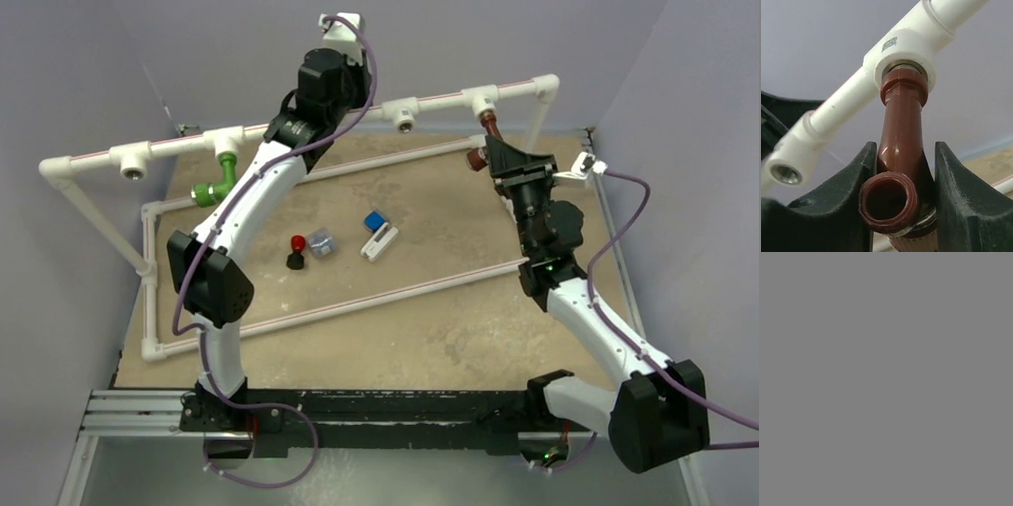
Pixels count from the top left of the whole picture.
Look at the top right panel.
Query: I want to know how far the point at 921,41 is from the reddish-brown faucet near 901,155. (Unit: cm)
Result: 8.7
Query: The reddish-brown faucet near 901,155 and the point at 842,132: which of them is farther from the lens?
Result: point at 842,132
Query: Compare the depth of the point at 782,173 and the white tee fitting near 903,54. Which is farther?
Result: point at 782,173
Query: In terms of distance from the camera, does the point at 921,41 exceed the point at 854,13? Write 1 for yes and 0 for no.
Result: 0
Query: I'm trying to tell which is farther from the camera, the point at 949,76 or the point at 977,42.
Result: point at 949,76
